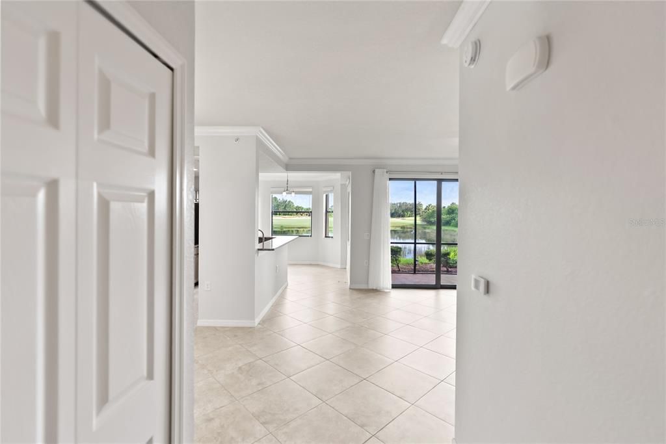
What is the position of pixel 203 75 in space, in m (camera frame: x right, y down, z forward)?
(-0.98, -1.11, 2.35)

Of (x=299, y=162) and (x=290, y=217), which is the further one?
(x=290, y=217)

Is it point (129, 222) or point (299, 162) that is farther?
point (299, 162)

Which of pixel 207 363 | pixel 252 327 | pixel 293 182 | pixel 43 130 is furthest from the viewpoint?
pixel 293 182

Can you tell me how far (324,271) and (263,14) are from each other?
6.91 meters

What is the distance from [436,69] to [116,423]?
2494 mm

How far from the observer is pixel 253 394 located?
8.07ft

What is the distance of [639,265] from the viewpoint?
2.33 feet

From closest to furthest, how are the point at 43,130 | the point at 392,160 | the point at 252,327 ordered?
the point at 43,130 → the point at 252,327 → the point at 392,160

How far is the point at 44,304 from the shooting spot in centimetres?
67

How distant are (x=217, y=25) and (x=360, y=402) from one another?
269cm

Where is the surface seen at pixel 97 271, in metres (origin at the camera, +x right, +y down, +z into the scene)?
(-0.62, 0.13, 0.81)

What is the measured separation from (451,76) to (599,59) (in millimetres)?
1623

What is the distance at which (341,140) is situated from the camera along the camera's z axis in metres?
4.39

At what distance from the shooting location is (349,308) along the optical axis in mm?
4859

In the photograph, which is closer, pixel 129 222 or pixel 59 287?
pixel 59 287

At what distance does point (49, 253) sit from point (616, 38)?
4.70 ft

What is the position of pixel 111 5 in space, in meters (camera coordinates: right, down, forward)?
(-0.58, -0.57, 0.82)

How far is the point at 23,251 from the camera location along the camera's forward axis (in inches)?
24.8

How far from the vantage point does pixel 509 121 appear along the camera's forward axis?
1.28 m

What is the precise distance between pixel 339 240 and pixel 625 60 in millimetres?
7940

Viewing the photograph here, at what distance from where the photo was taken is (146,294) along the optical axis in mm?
1002

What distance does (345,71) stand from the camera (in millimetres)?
2211
